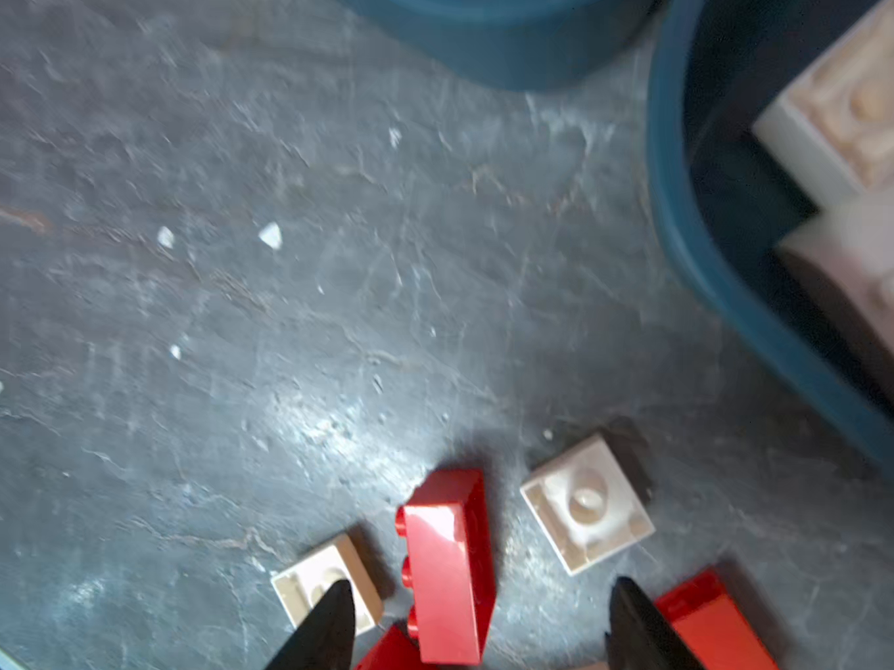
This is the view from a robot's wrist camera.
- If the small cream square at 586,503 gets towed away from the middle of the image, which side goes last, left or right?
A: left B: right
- A
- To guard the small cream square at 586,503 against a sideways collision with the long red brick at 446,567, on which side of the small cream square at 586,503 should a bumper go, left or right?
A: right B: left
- B
